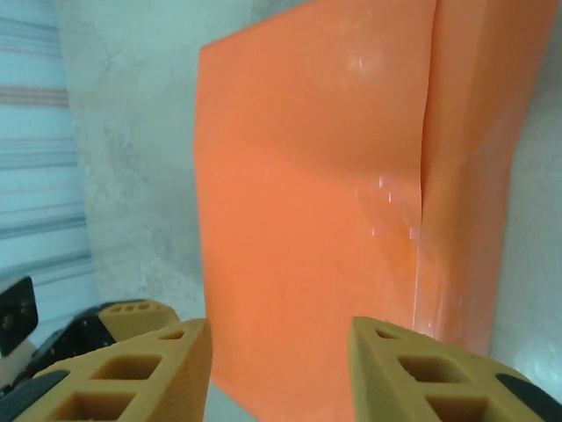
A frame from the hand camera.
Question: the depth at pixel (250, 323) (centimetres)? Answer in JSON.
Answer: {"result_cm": 19.3}

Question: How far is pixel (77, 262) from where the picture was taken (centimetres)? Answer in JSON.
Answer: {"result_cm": 66.2}

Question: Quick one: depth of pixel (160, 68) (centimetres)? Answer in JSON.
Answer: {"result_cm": 35.7}

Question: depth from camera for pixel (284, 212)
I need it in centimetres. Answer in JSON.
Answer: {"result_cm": 16.1}

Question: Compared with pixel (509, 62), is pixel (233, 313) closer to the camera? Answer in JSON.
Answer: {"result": false}

